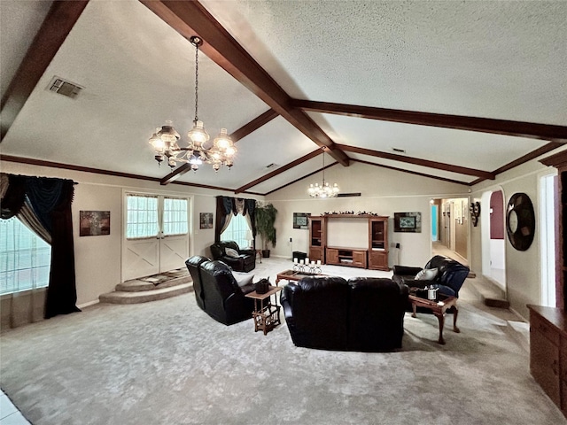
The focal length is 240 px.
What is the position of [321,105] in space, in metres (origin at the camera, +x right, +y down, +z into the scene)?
(0.59, -1.66, 3.68)

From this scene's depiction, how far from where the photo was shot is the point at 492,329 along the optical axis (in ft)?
11.8

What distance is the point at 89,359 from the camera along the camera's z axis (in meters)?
2.96

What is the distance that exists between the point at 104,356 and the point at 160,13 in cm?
385

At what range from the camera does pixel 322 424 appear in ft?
6.46

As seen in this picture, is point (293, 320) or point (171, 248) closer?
point (293, 320)

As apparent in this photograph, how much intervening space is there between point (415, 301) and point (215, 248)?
562 cm

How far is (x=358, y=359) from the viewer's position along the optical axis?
2.91 m

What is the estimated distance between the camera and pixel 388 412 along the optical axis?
82.4 inches

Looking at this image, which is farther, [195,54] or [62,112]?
[62,112]

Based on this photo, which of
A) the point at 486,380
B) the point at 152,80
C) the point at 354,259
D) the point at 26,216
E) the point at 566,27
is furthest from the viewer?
the point at 354,259

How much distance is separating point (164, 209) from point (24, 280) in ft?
9.78

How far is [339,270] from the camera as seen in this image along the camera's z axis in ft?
24.6

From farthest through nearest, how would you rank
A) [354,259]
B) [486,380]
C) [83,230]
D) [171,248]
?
[354,259], [171,248], [83,230], [486,380]

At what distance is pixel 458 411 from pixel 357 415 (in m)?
0.90

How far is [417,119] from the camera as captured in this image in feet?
10.3

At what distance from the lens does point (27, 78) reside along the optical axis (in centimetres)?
254

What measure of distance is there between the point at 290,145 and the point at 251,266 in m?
3.99

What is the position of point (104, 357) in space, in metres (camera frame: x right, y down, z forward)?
(-2.27, 1.83, 2.99)

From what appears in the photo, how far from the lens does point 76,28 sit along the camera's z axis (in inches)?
86.2

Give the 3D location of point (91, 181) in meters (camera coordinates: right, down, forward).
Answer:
(-3.98, -0.65, 4.91)

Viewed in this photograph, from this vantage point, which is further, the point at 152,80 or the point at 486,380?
the point at 152,80

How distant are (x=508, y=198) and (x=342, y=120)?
3.42m
